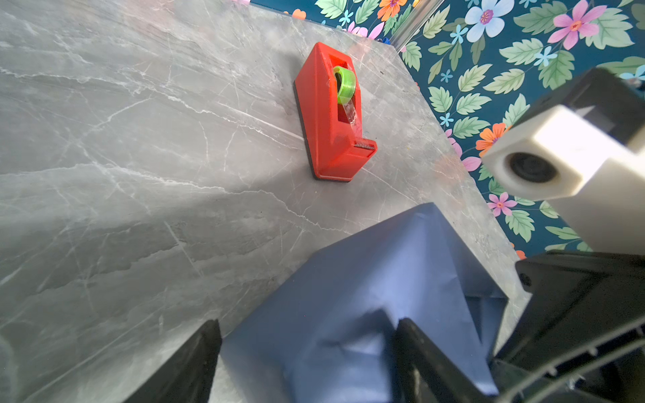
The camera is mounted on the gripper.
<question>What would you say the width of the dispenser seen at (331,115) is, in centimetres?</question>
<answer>8.1 centimetres</answer>
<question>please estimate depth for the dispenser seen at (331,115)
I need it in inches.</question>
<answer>10.3 inches</answer>
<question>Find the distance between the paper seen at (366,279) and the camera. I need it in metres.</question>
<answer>0.103 metres</answer>
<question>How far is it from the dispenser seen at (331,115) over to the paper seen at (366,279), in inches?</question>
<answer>8.1 inches</answer>
